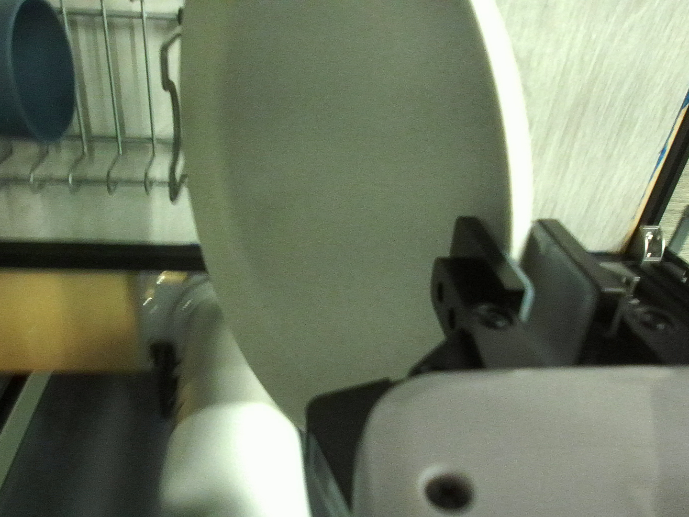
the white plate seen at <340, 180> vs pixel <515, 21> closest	The white plate seen at <340, 180>.
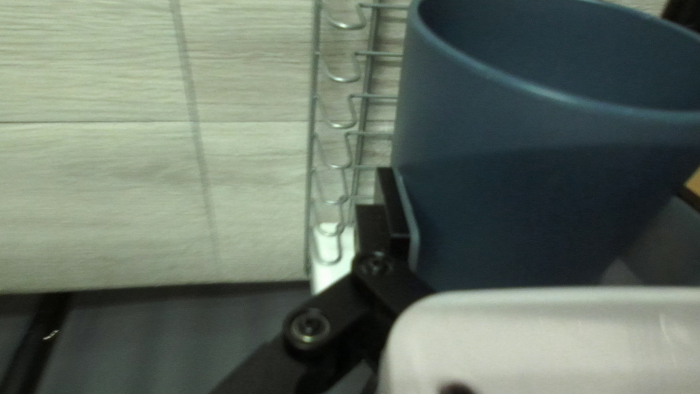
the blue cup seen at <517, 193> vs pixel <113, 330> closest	The blue cup seen at <517, 193>.
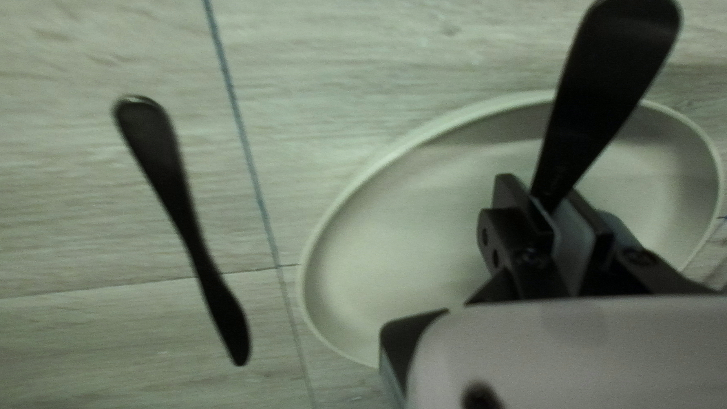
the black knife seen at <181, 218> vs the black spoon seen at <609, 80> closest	The black spoon.
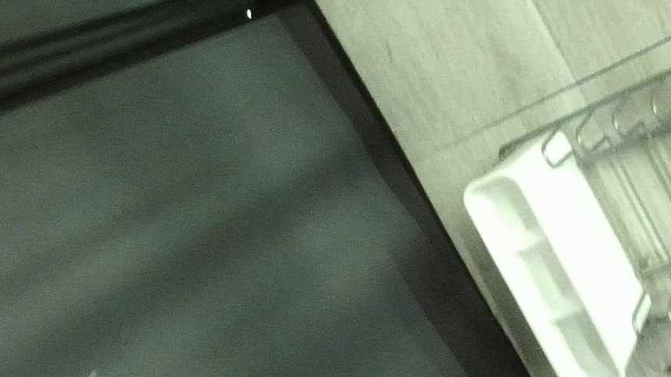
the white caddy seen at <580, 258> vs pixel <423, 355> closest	The white caddy seen at <580, 258>.
